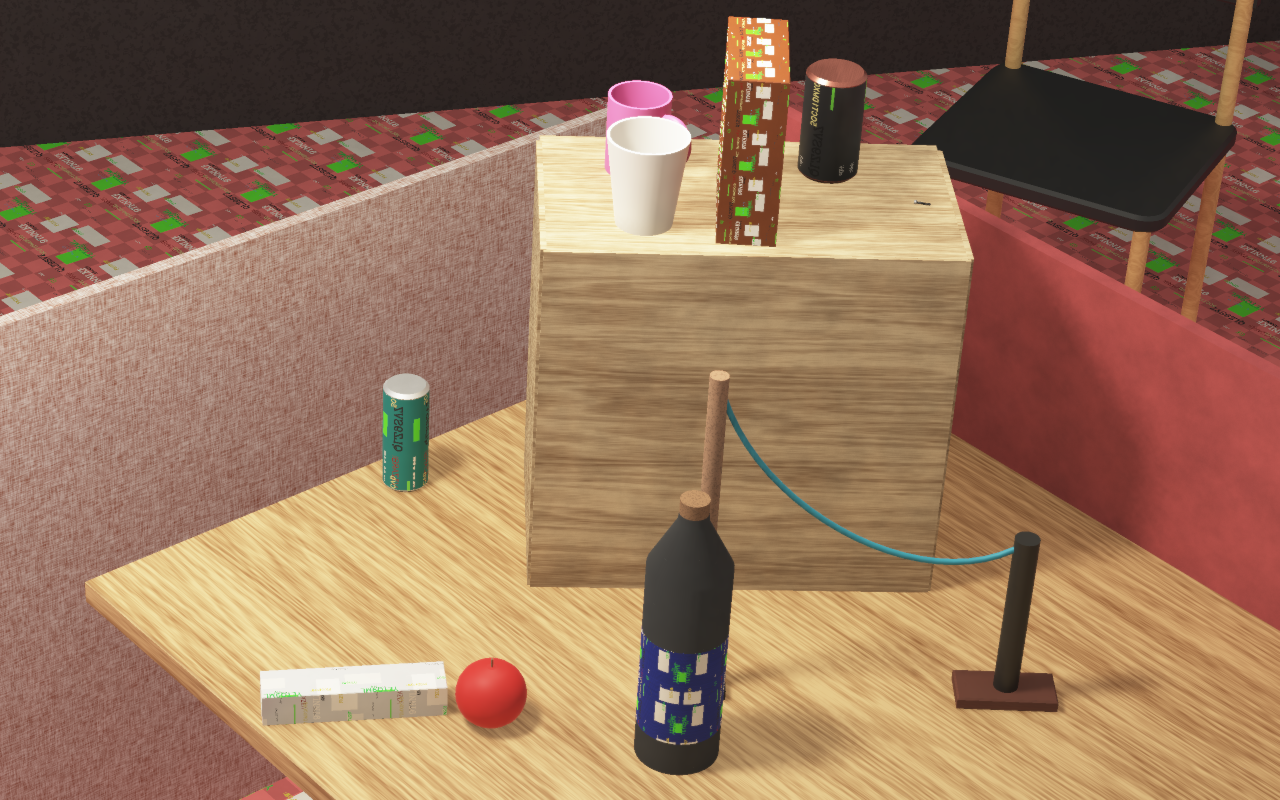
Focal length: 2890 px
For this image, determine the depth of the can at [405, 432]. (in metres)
Roughly 3.30 metres.
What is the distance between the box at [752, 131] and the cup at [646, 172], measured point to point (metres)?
Somewhere around 0.12 metres.
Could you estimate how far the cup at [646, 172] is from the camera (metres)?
About 2.97 metres.
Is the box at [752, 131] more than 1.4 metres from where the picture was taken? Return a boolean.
True
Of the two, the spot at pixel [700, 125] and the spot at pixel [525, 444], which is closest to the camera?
The spot at pixel [525, 444], by the look of it.
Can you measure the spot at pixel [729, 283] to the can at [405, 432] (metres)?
The distance is about 0.49 metres.
